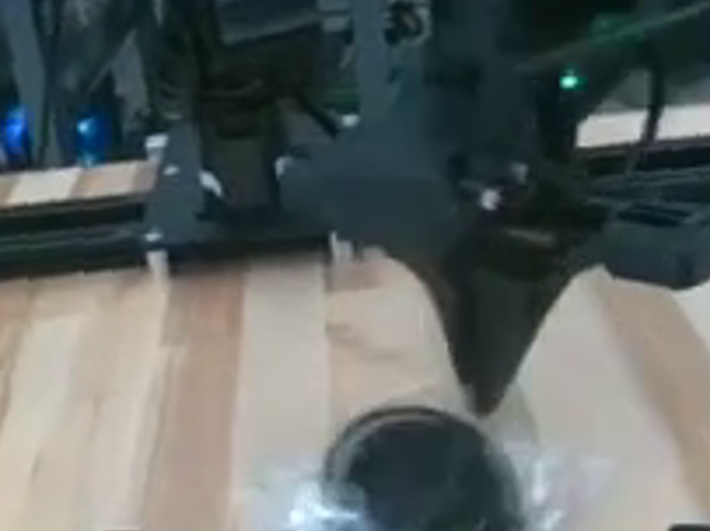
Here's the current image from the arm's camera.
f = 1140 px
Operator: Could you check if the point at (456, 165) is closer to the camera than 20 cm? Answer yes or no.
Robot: no
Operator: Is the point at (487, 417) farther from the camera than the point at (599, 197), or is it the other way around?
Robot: I think the point at (487, 417).
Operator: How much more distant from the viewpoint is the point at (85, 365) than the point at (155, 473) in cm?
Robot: 9.3 cm, approximately.
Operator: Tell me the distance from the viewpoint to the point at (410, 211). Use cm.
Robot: Somewhere near 40.1 cm.
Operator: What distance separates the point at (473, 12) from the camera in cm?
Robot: I'd estimate 38.5 cm.
